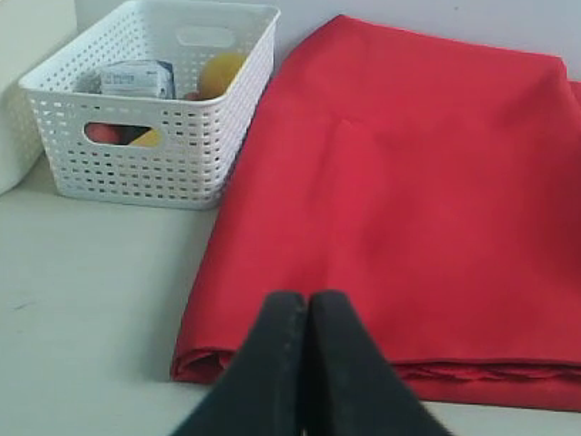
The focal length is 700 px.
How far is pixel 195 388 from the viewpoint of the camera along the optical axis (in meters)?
0.37

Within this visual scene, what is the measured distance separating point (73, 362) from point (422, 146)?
1.030ft

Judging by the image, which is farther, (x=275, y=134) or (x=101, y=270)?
(x=275, y=134)

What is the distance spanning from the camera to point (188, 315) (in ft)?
1.26

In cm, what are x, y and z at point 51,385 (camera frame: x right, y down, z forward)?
(-12.0, 8.3, 36.7)

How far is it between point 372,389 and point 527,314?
1.076 feet

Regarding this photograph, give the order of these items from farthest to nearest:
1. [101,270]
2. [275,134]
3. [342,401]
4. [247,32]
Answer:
[247,32] → [275,134] → [101,270] → [342,401]

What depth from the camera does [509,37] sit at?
651 millimetres

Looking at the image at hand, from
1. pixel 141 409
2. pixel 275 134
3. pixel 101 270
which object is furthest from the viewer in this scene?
pixel 275 134

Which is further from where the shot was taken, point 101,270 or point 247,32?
point 247,32

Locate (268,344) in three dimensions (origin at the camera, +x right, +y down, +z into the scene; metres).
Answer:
(-0.003, 0.017, 0.098)

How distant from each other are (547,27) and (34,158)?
467 millimetres

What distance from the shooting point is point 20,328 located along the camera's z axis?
40.1 cm

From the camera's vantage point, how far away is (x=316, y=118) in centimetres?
57.0

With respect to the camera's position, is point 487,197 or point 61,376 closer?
point 61,376

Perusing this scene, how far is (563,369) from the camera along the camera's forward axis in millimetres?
355

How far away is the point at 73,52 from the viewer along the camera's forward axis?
53.9cm

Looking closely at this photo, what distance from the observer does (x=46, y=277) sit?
440 millimetres

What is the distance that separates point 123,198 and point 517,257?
0.27m

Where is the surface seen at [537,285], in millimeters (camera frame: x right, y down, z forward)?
(144, 39, 415)

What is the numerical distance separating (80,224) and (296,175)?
15.3 cm

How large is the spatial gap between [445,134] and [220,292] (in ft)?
0.89

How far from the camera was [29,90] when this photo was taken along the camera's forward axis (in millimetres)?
465
